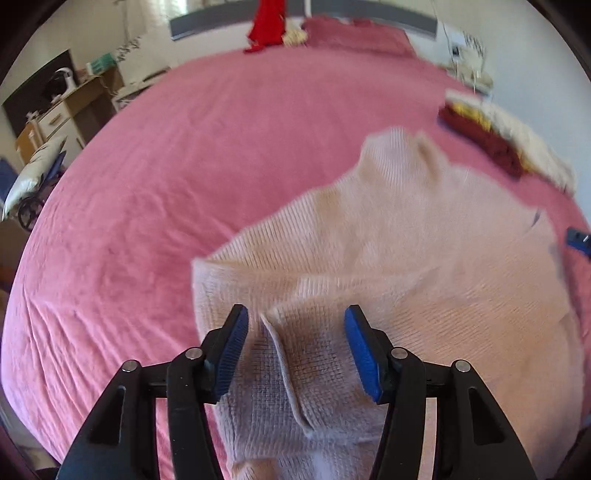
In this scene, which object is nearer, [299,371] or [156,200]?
[299,371]

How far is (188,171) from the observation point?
0.254 metres

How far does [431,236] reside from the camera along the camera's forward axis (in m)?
0.175

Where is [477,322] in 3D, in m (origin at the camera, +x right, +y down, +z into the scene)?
(0.149, 0.061, 0.132)

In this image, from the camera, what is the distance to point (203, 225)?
0.671 ft

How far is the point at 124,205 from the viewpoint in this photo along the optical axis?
0.235 m

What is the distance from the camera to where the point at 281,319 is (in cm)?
13.6

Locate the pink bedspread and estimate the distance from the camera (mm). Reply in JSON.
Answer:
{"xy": [185, 166], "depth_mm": 262}

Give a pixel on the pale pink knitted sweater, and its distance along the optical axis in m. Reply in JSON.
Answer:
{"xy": [425, 259], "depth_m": 0.163}

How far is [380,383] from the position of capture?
0.202ft

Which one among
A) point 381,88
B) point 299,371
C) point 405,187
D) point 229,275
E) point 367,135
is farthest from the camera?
point 381,88

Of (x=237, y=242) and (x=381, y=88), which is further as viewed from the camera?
(x=381, y=88)

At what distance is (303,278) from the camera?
0.518 ft

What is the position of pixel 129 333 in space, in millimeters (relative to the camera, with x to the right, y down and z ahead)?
(-144, 75, 149)

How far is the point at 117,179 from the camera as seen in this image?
10.90 inches

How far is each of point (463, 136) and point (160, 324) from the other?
50.8 centimetres

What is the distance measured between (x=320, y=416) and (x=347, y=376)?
31mm

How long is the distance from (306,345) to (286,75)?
23.42 inches

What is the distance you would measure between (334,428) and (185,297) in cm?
14.7
